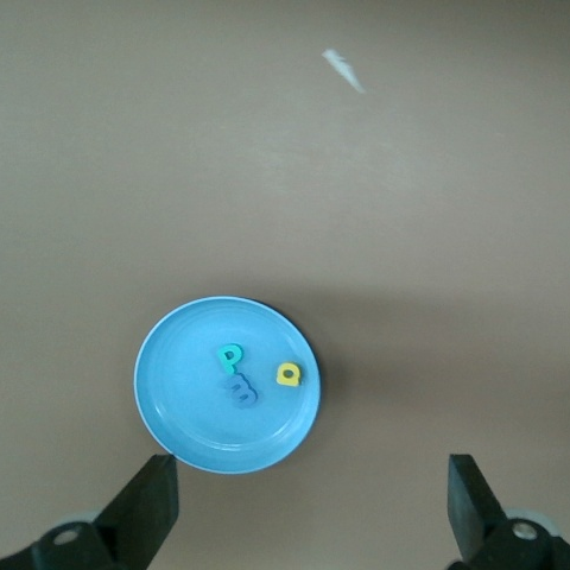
> what move, relative to the hand itself, reaches the small pale scrap at (344,67)
Measure in cm.
1.1 cm to the right, 26.3 cm up, 32.9 cm forward.
> Distance from the end of the fingers to the blue plate at (172,404), please. Measure in cm.
39.2 cm.
